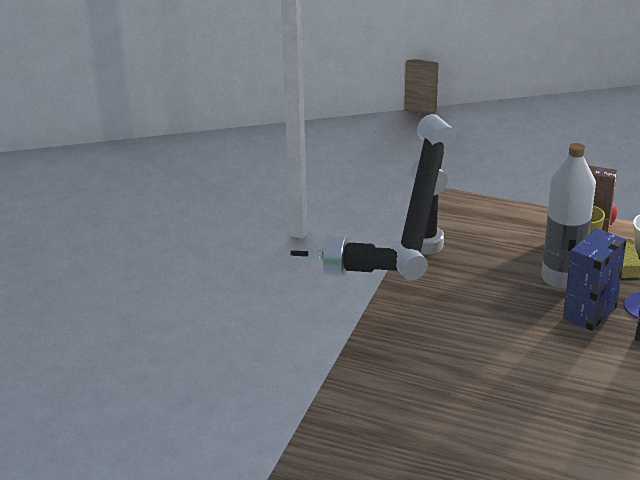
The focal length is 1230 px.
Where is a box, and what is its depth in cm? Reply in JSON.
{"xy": [594, 278], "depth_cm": 235.7}
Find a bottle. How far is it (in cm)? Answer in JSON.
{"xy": [567, 214], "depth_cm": 244.3}
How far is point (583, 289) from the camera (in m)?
2.388
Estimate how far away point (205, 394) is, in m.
3.697
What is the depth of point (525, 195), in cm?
460.2
